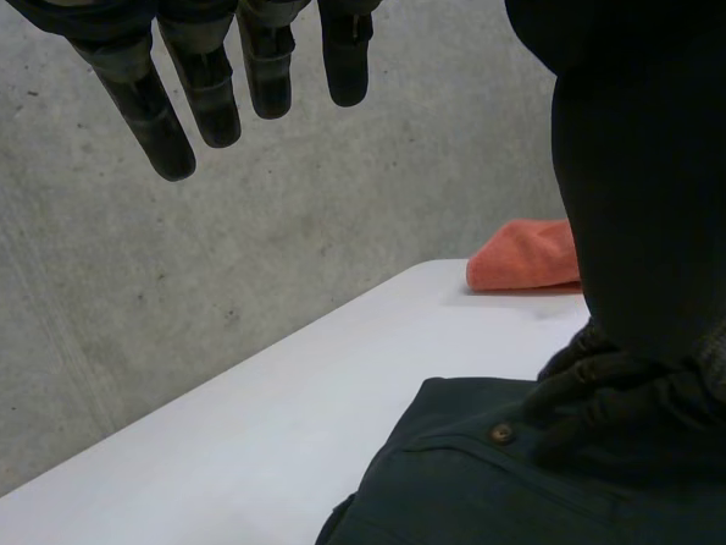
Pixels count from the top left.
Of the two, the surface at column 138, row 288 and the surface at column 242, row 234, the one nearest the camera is the surface at column 138, row 288.
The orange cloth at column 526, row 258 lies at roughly 64 cm from the camera.
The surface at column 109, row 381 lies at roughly 62 cm from the camera.
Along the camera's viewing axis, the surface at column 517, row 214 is 127 cm out.
